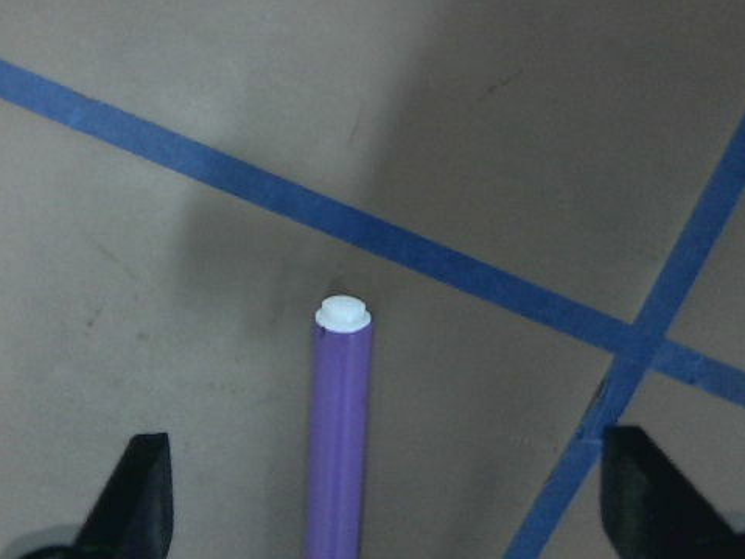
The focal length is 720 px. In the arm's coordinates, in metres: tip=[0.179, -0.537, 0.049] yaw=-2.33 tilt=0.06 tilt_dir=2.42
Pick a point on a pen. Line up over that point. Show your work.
Pen: pixel (338, 436)
Spot straight below the gripper: (371, 368)
Offset right in the image ≈ -0.010 m
Offset up in the image ≈ -0.020 m
Image right, in the arm's axes = (cos(yaw), sin(yaw)) = (cos(-2.33), sin(-2.33)) = (-0.688, -0.725)
Image up, in the arm's axes = (-sin(yaw), cos(yaw)) = (0.725, -0.688)
Move = offset right × image right + offset up × image up = -0.010 × (-0.688, -0.725) + (-0.020) × (0.725, -0.688) = (-0.008, 0.021) m
Goal = tip + move = (0.179, -0.537) + (-0.008, 0.021) = (0.171, -0.516) m
Length of the move = √((-0.008)² + 0.021²) = 0.022 m
Lined up before the move (within 0.02 m)? 0.022 ≥ 0.02, so no
